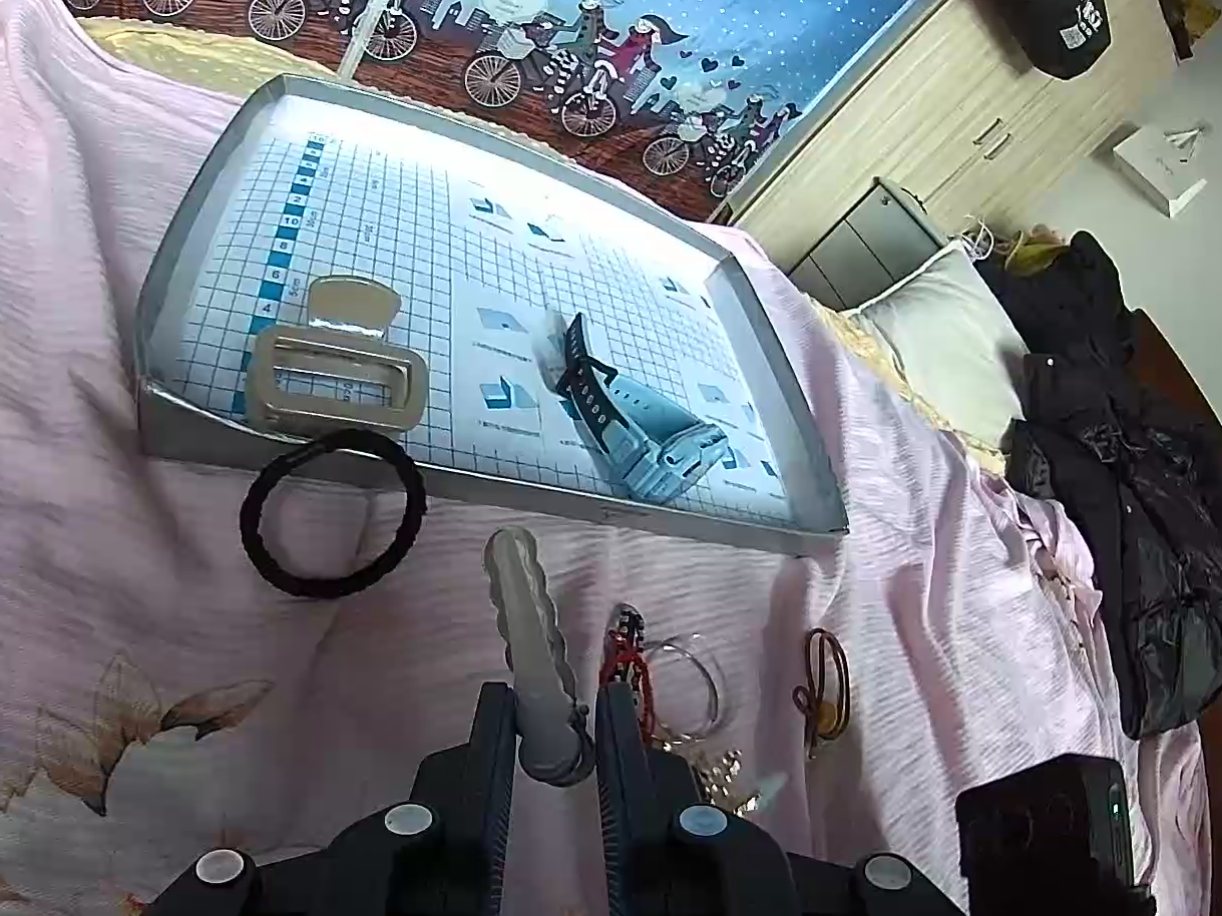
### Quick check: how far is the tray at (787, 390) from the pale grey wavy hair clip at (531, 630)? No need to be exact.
13 inches

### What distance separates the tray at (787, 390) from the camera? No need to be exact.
15 inches

